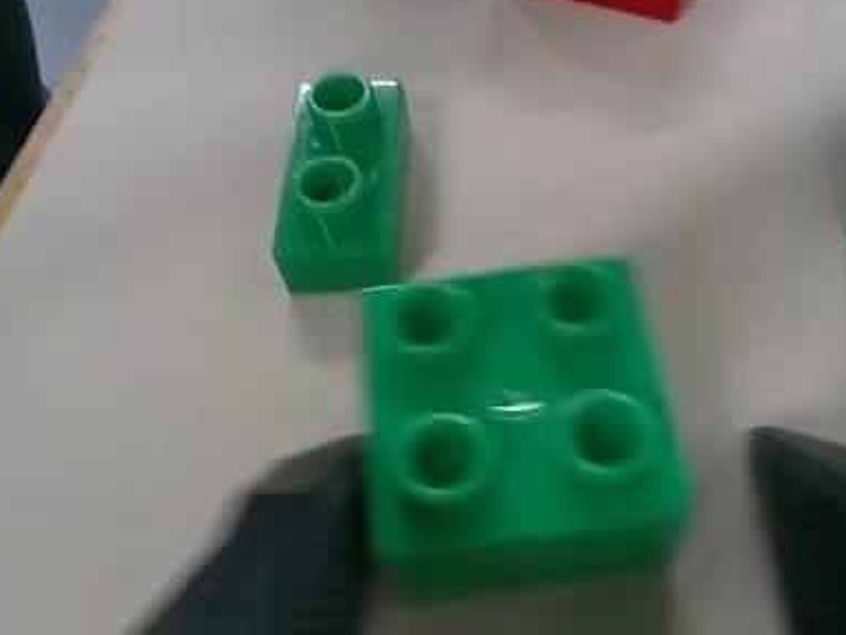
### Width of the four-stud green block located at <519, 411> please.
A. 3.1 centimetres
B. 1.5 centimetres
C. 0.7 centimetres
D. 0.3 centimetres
A

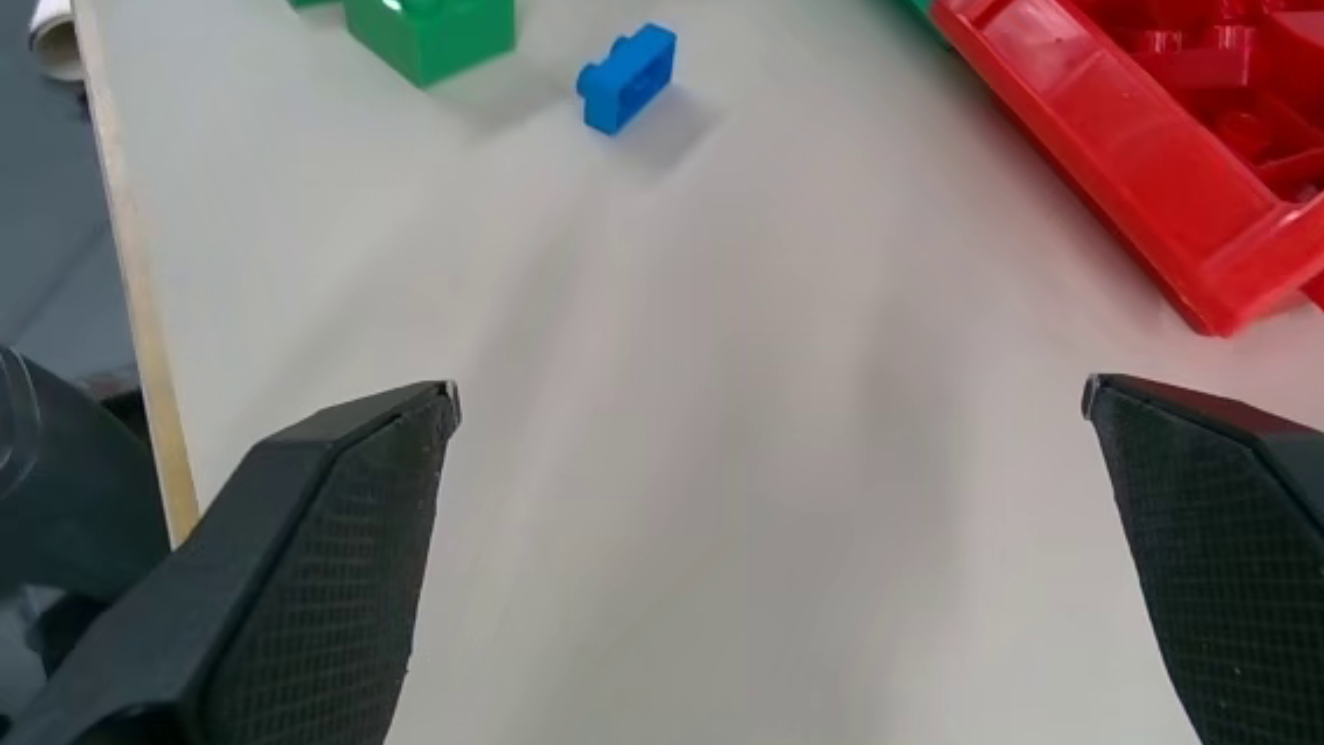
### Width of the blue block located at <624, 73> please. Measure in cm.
1.6 centimetres

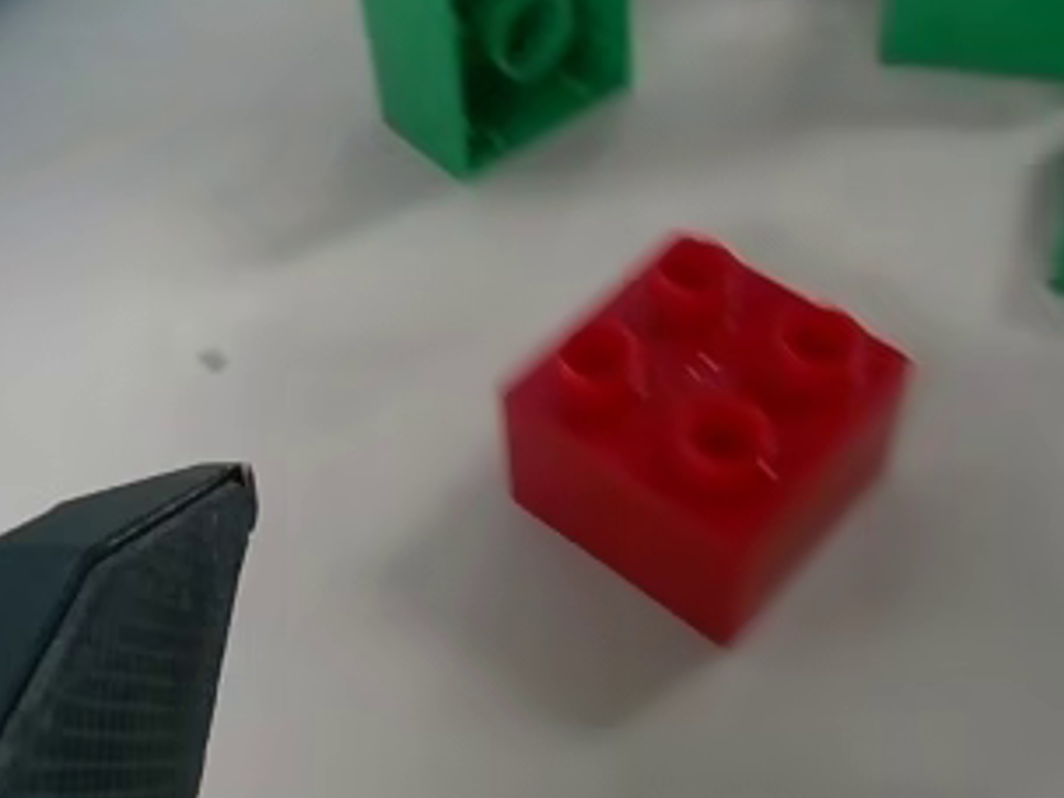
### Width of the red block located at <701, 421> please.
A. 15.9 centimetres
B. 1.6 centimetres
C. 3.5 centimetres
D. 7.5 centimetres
C

